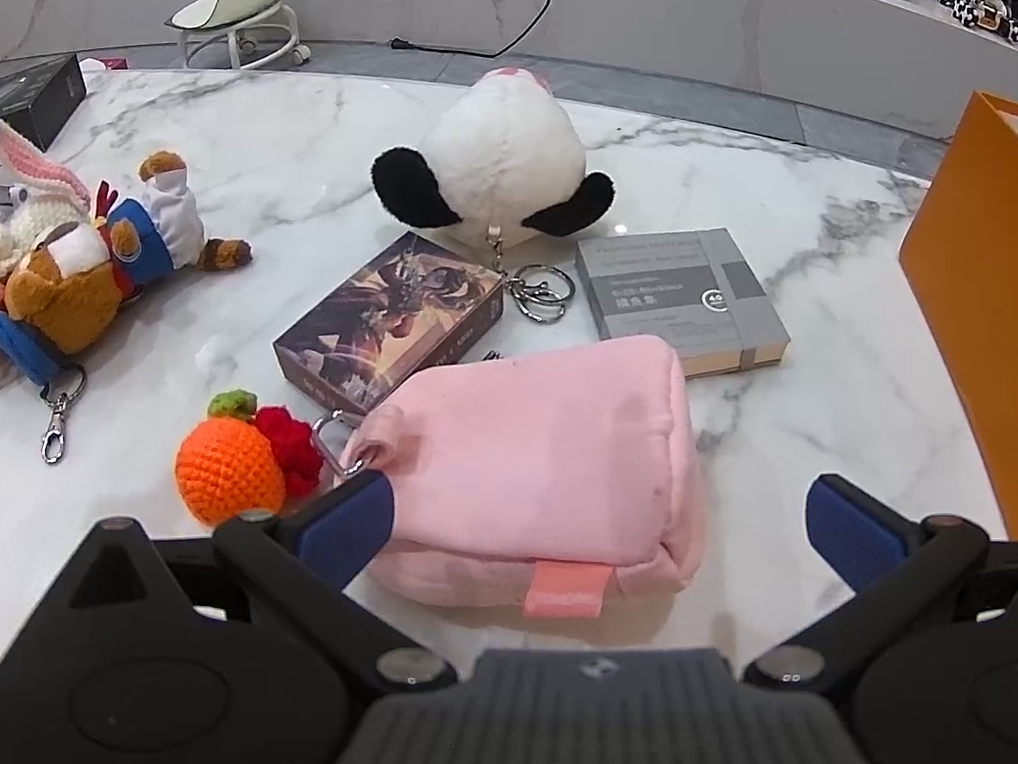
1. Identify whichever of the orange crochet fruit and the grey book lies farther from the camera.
grey book
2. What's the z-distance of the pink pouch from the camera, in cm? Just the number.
18.2
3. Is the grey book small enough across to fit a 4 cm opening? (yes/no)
No.
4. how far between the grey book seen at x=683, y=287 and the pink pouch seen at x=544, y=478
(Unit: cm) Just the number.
14.0
